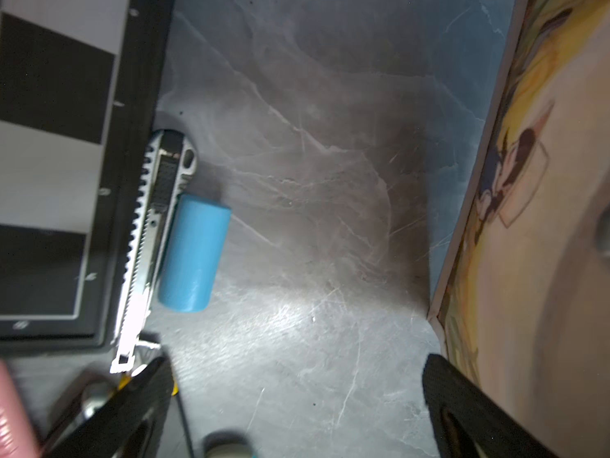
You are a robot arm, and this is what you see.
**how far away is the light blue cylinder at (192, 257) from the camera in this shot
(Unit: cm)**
15.0 cm

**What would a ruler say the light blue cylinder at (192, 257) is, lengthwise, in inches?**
2.3 in

